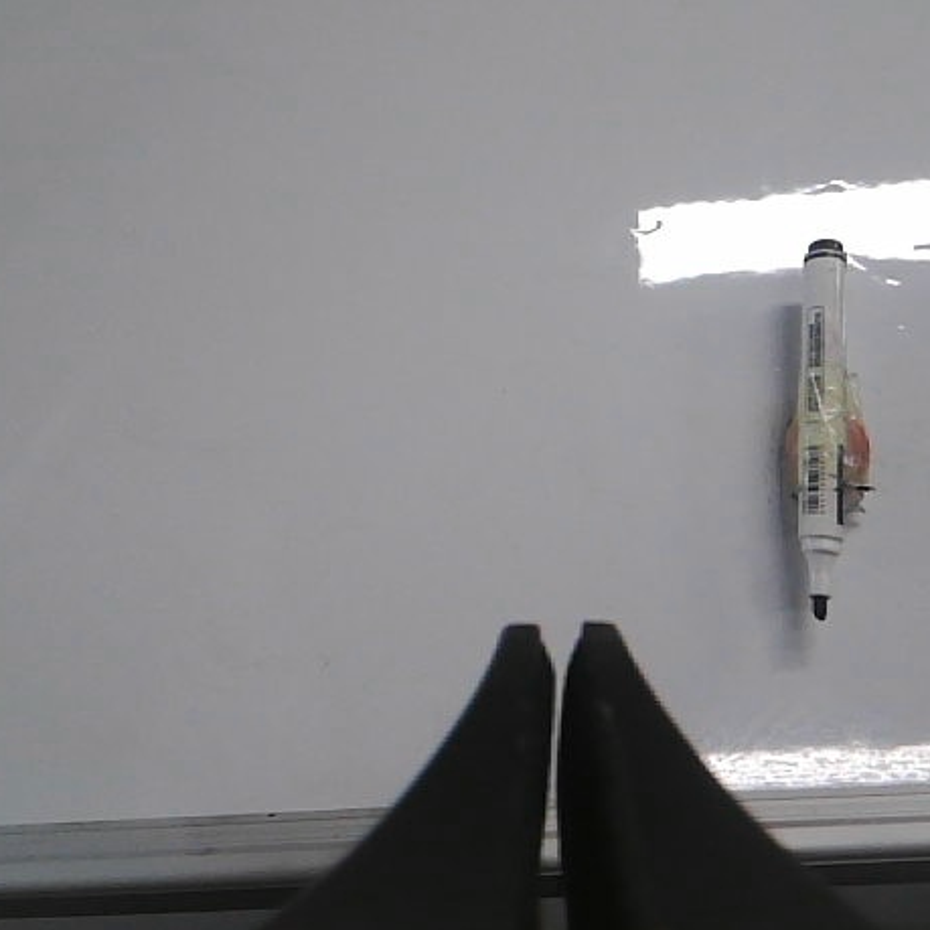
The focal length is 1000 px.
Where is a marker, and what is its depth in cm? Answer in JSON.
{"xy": [825, 385], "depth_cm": 34.3}
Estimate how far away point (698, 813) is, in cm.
7.7
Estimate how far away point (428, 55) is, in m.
0.43
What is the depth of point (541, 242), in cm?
39.5
